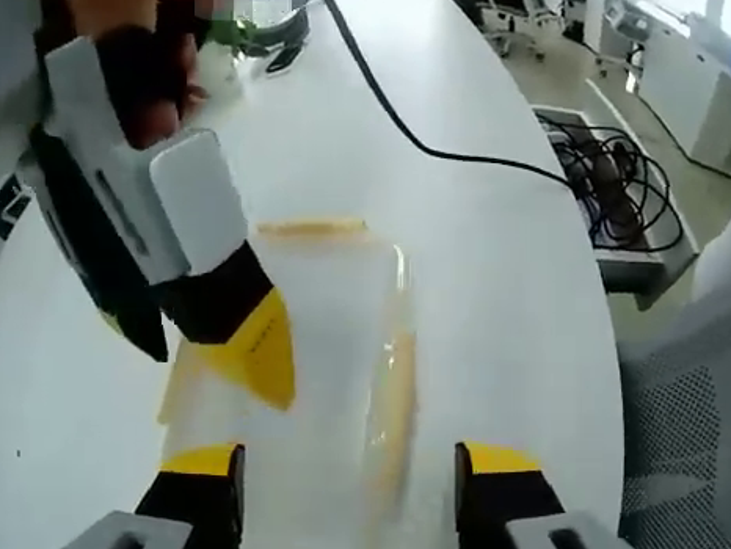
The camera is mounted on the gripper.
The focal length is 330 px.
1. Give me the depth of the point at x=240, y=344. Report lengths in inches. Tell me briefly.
Looks like 3.2 in.
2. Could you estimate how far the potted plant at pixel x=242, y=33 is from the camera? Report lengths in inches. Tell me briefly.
16.4 in, roughly.
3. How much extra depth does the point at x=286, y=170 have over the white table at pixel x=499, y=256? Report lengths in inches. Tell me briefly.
Roughly 3.7 in.
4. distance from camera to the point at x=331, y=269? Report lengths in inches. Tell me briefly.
Close to 9.9 in.
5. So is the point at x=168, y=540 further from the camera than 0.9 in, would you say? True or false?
true
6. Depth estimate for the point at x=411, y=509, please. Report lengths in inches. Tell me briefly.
The camera is 6.1 in from the point at x=411, y=509.
